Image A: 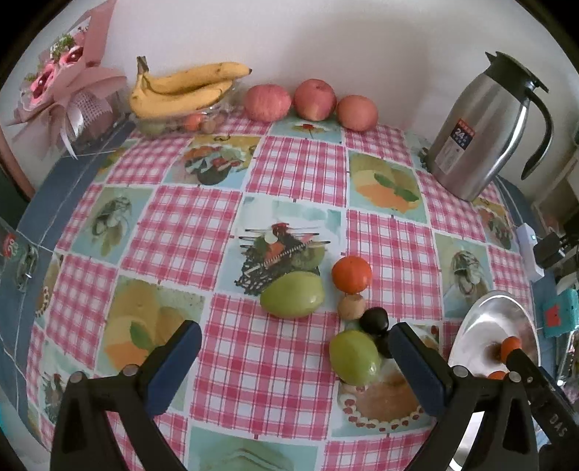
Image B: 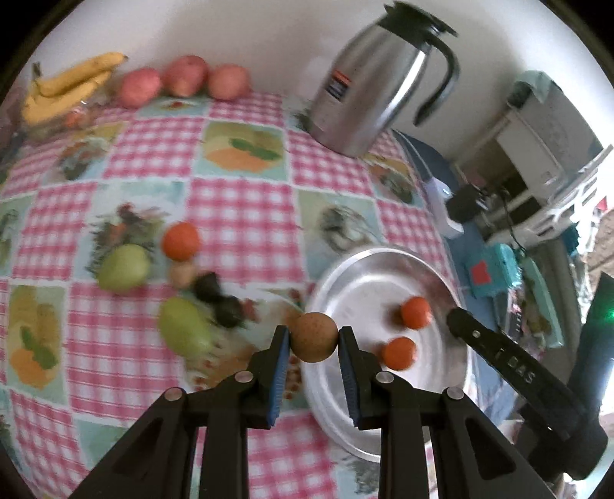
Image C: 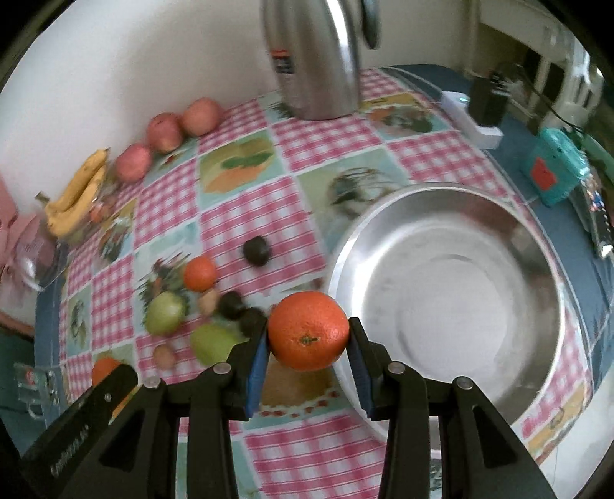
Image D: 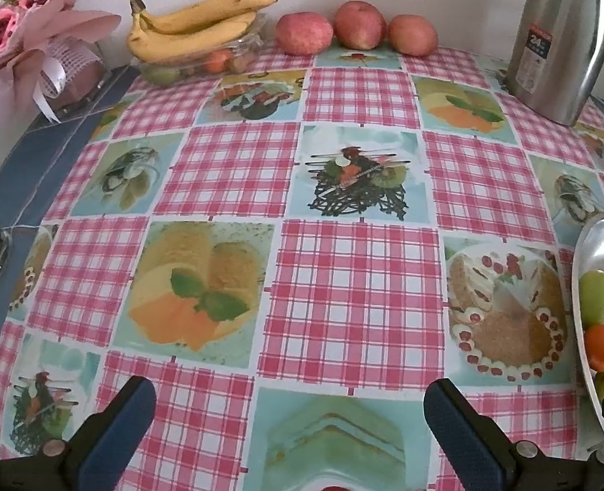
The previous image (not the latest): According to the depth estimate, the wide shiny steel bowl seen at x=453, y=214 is 0.193 m from the camera.
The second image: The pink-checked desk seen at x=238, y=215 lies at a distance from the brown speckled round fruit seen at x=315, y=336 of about 0.168 m.
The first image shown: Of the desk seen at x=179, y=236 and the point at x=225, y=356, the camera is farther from the desk seen at x=179, y=236.
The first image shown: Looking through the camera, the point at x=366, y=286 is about 0.193 m away.
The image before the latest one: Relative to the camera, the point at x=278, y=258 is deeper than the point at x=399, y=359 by 0.055 m.
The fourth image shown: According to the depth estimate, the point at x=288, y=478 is 0.158 m from the camera.
